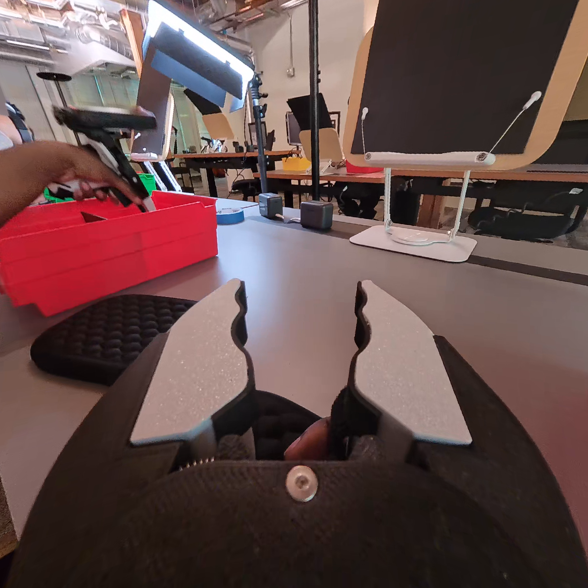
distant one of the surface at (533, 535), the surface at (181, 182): The surface at (181, 182).
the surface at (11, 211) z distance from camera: 35.6 cm.
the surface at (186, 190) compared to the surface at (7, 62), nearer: The surface at (186, 190).
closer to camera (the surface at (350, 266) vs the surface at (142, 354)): The surface at (142, 354).
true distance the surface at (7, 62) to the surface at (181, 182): 423.1 cm.
